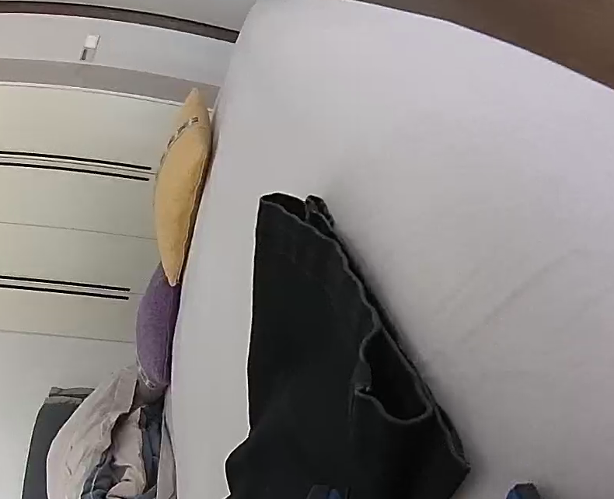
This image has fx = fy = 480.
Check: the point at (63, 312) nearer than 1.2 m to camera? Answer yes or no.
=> no
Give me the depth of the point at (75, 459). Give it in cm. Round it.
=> 115 cm
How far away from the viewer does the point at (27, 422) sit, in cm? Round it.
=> 212 cm
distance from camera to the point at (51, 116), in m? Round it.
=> 2.23 m
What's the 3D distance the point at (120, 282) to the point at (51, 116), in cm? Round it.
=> 108 cm
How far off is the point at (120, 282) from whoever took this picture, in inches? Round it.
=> 108 in
